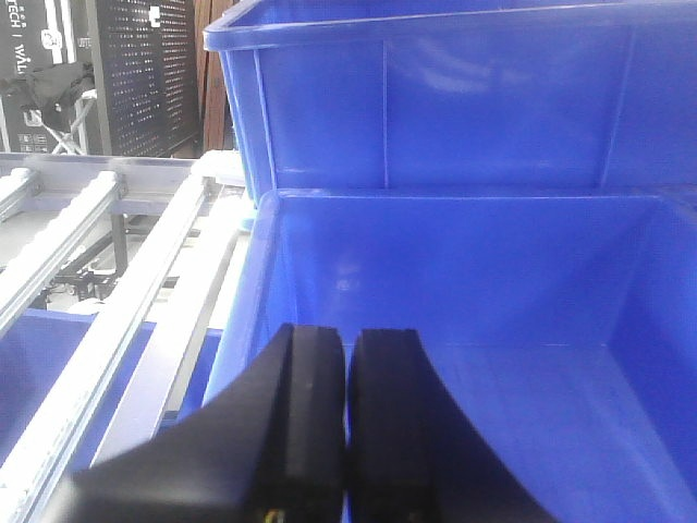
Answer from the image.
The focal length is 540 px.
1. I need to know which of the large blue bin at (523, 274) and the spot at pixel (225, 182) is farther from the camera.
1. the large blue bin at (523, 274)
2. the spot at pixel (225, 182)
2. the spot at pixel (225, 182)
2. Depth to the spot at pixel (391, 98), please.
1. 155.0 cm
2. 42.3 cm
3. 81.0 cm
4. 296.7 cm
2. 42.3 cm
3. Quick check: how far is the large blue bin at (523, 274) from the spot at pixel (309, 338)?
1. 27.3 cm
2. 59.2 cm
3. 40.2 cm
3. 40.2 cm
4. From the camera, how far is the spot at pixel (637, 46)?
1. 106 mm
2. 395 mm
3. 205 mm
2. 395 mm
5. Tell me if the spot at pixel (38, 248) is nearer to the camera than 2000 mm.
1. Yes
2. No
1. Yes
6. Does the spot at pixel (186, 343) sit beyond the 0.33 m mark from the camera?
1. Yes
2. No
1. Yes
